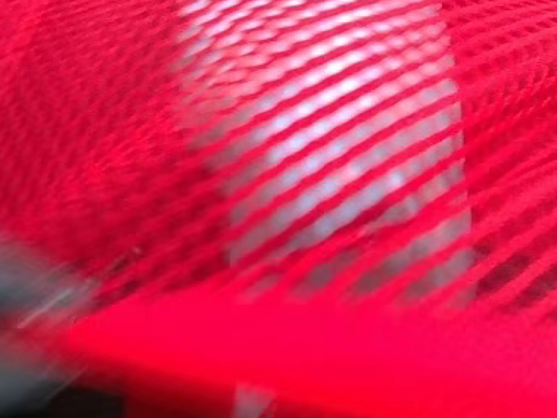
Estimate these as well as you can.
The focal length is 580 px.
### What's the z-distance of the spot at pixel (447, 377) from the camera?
6.7 centimetres.

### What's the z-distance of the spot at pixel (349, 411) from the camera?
6.0 centimetres.

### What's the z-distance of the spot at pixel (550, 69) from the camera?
10.6 centimetres.

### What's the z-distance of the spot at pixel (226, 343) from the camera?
6.3 centimetres.

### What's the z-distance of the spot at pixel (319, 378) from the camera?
6.2 centimetres.

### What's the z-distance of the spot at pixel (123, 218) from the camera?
7.8 centimetres.

